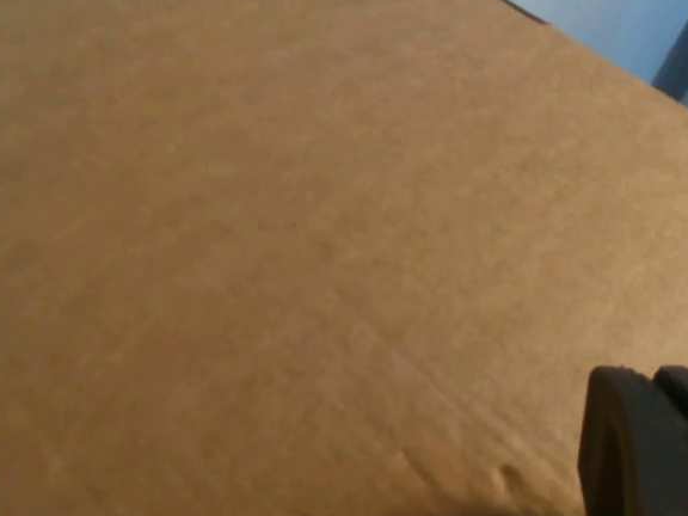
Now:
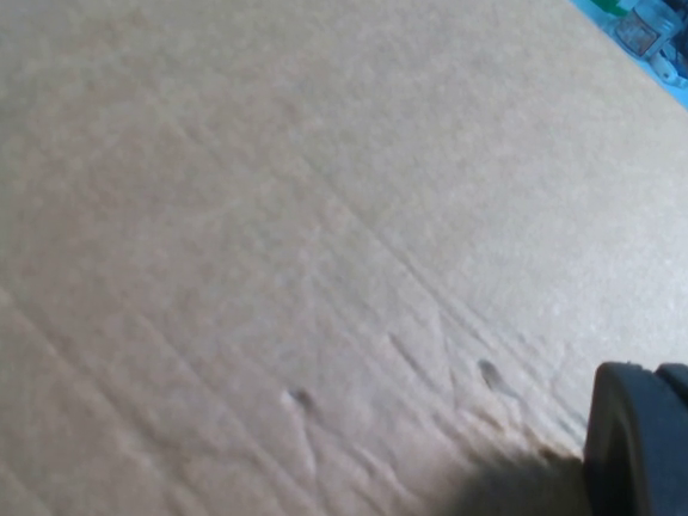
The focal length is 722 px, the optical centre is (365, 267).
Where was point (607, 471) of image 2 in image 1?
on the gripper
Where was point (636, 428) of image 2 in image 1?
on the gripper
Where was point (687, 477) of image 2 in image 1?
on the gripper
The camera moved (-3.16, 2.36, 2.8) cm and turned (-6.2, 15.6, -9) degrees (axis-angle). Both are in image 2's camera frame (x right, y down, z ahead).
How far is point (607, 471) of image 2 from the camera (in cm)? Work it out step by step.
Same point in image 1: it moves with the camera, so can't triangulate
Depth ≈ 10.3 cm
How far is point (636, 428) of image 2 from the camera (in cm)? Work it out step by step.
Same point in image 1: it moves with the camera, so can't triangulate
Depth ≈ 9.1 cm
